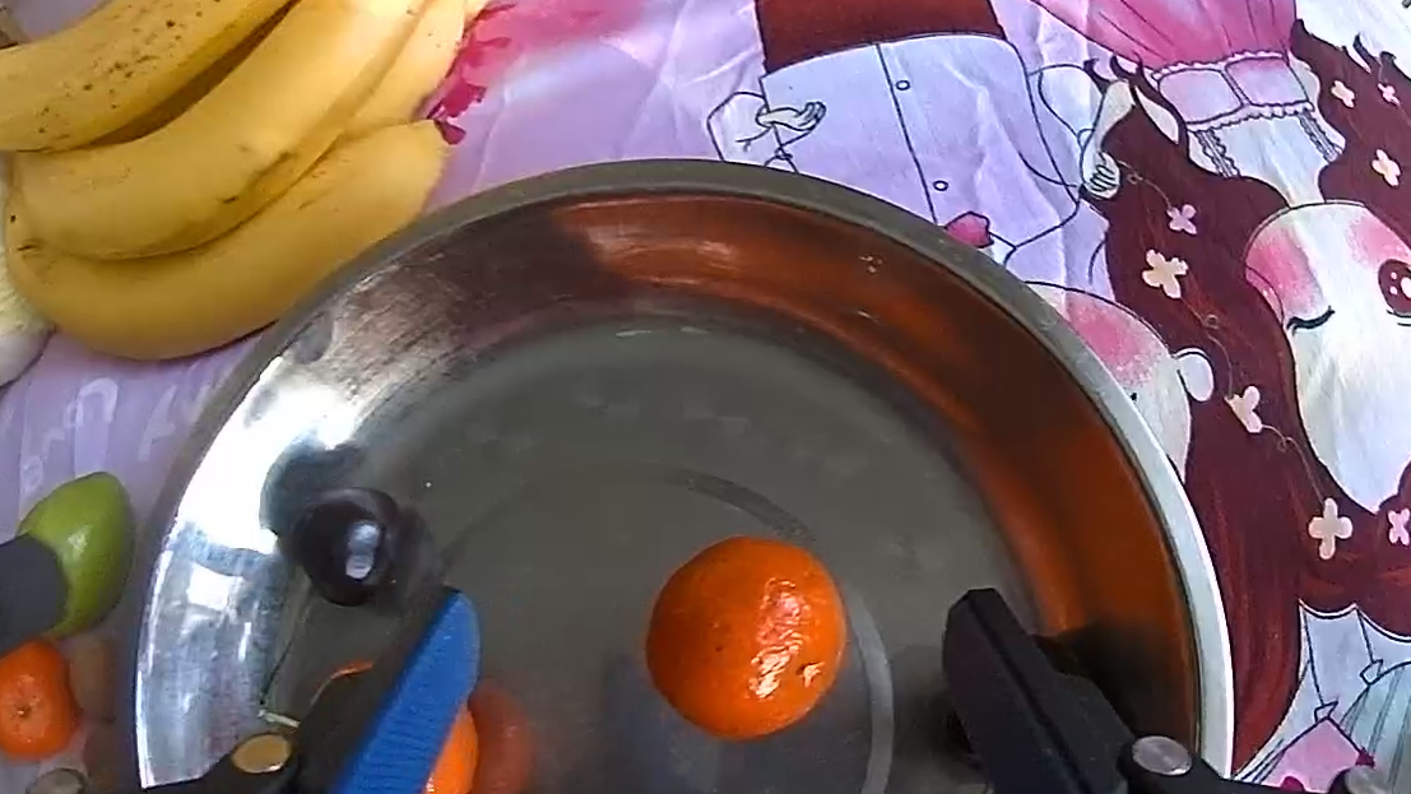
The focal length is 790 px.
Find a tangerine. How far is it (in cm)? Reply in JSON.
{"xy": [748, 623], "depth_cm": 12.6}
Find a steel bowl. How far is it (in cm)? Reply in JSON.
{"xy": [599, 370], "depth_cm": 18.5}
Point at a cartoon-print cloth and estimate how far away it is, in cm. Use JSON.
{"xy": [1095, 60], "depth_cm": 20.5}
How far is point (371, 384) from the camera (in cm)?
17.8
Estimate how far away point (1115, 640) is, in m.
0.128
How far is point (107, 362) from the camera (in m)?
0.214
